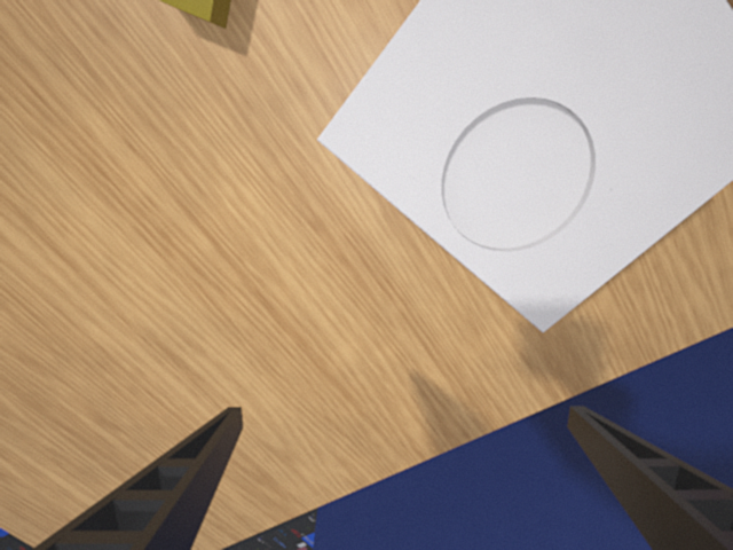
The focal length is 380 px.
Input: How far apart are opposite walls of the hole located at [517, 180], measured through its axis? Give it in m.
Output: 0.054
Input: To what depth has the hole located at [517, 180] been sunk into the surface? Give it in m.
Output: 0.004
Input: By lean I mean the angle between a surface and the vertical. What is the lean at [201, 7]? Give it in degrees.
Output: 90
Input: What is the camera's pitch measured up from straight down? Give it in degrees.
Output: 25
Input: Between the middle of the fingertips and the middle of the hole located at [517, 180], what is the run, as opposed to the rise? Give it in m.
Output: 0.067
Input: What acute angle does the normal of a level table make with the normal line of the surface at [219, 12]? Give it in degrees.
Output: 90
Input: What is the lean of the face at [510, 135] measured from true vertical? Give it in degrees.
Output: 90
